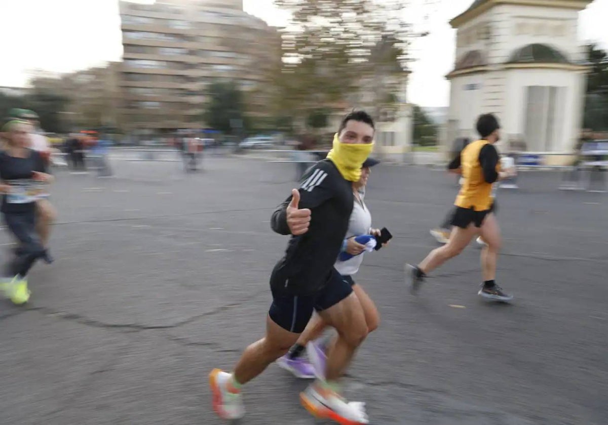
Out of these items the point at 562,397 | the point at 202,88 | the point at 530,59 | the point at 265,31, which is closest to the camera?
the point at 562,397

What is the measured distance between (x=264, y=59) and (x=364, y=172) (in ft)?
80.4

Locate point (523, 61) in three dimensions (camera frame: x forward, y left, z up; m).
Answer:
(22.34, -9.66, 6.66)

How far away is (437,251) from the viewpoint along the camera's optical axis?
4945 millimetres

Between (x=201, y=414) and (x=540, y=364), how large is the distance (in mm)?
2330

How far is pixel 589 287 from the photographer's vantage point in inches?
209

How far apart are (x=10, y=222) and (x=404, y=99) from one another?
947 inches

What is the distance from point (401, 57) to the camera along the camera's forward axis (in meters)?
24.0

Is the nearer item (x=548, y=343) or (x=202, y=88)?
(x=548, y=343)

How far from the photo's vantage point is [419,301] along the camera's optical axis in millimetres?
4832

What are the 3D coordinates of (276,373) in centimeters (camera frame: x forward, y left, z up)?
(344, 19, -109)

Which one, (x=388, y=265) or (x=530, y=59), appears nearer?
(x=388, y=265)

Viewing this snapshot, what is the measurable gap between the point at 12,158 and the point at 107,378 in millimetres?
2797

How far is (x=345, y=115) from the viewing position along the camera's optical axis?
2.73m

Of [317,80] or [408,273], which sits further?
[317,80]

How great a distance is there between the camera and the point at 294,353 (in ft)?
11.3

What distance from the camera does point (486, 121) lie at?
464 cm

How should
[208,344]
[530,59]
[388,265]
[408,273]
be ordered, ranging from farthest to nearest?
[530,59] → [388,265] → [408,273] → [208,344]

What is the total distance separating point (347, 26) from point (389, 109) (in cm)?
531

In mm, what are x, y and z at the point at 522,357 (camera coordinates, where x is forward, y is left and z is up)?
(3656, -1573, -1047)

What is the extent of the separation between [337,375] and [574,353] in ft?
6.54

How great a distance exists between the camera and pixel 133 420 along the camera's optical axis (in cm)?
285

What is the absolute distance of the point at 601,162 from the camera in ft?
49.1
